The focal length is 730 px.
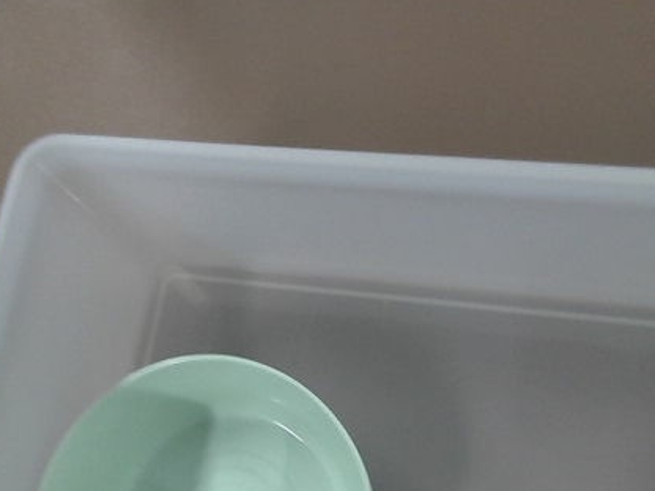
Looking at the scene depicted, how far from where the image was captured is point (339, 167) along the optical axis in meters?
0.218

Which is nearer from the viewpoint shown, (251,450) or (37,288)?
(37,288)

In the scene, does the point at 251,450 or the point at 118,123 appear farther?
the point at 118,123

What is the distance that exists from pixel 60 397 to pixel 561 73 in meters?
0.245

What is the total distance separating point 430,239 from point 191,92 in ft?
0.512

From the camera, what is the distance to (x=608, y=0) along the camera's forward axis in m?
0.335

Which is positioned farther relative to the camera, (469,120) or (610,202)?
(469,120)

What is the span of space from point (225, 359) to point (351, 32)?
0.575 feet

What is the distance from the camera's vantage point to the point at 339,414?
0.949ft

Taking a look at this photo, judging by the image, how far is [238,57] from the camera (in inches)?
13.99

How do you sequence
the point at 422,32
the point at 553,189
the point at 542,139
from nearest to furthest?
the point at 553,189
the point at 542,139
the point at 422,32

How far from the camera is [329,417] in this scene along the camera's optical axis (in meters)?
0.250

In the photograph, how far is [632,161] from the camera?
309 millimetres

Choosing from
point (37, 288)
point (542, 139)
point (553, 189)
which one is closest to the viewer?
point (553, 189)

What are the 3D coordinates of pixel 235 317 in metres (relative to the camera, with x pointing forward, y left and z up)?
(0.310, 0.039, -0.031)

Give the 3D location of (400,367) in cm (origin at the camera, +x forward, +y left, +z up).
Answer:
(29.2, -2.9, -4.9)

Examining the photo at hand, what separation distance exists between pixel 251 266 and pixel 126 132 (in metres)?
0.097

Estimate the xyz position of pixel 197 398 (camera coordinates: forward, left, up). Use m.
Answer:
(0.282, 0.051, -0.060)

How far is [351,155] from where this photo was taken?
0.711 ft

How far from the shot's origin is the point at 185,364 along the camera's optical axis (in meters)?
0.257

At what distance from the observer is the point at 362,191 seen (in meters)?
0.229

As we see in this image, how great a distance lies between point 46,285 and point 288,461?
0.378 feet

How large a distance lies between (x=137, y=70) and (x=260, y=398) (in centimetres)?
18.0
